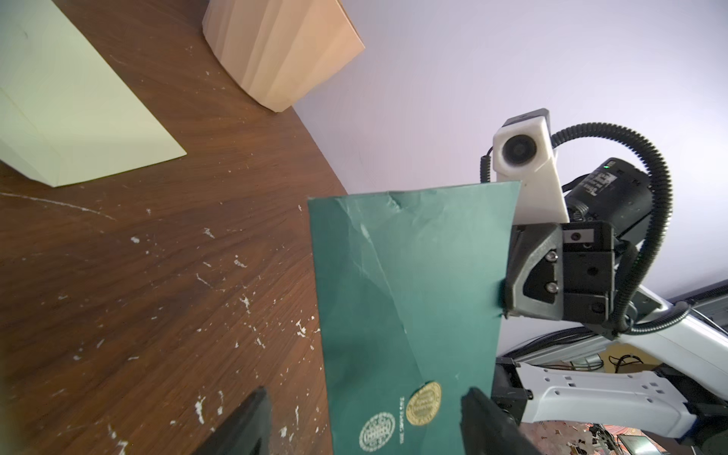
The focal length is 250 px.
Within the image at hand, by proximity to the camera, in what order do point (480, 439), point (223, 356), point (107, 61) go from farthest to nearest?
1. point (107, 61)
2. point (223, 356)
3. point (480, 439)

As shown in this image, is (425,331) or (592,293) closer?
(425,331)

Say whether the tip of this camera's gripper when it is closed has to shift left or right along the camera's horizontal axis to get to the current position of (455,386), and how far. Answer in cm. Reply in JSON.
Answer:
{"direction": "right", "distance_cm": 5.0}

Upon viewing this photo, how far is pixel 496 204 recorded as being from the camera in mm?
127

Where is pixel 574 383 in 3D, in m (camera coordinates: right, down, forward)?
(0.291, 0.175, 0.352)

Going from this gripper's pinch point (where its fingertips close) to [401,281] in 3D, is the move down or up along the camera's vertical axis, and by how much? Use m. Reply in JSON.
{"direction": "up", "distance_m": 0.037}

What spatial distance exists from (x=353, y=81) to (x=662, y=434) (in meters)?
0.69

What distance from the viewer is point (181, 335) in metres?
0.17

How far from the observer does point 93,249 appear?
15.6 cm

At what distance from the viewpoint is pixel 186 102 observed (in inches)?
10.84

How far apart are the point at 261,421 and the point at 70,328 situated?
131 mm

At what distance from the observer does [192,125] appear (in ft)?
0.88

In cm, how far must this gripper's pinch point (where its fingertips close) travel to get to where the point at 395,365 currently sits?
2.6

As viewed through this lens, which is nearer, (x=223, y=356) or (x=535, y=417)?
(x=223, y=356)

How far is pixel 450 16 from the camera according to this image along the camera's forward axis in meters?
0.45

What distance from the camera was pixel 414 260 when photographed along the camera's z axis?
108 mm

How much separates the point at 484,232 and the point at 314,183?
36.4 cm

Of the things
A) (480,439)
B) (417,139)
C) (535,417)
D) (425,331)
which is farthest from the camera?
(417,139)

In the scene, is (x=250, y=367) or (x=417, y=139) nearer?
(x=250, y=367)

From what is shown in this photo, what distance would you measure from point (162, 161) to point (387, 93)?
0.43m

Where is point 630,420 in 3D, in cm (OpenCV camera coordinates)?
(34.3, 20.7, 32.6)

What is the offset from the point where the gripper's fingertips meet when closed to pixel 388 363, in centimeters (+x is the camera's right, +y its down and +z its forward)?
(1.0, -0.2, 1.9)

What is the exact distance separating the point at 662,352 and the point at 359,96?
1.901 ft

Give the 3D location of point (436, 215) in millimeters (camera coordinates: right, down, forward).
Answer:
(31, -12, 108)

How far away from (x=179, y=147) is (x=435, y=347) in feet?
0.90

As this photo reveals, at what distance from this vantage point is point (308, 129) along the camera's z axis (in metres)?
0.57

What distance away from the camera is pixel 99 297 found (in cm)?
14.9
